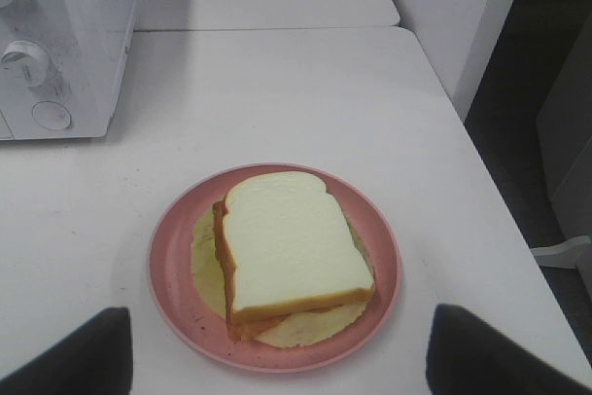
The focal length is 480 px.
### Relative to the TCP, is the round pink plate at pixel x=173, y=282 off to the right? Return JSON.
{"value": false}

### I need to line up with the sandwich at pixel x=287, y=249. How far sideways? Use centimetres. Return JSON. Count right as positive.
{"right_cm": 0.9}

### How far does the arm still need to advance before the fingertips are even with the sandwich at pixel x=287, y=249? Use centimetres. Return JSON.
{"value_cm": 23.7}

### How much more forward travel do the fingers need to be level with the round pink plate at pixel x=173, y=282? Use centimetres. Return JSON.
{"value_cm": 25.2}

